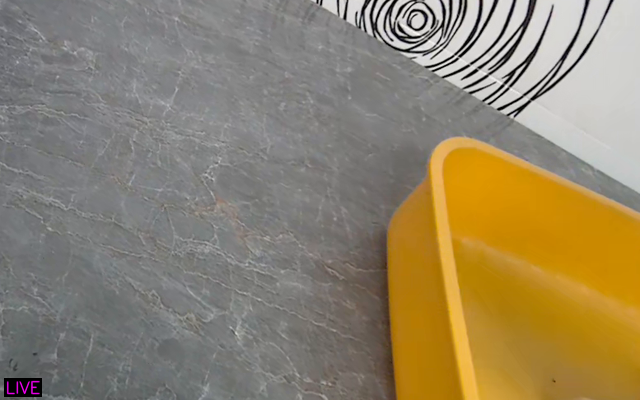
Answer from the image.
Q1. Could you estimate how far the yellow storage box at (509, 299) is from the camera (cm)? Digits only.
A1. 44.5

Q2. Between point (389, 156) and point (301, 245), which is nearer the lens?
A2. point (301, 245)

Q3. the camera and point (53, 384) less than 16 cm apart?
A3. No.

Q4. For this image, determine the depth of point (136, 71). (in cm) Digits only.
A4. 37.8

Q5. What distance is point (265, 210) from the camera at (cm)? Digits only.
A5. 37.3

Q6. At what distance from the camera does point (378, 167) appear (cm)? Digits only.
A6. 46.6

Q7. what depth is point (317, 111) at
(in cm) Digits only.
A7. 46.5

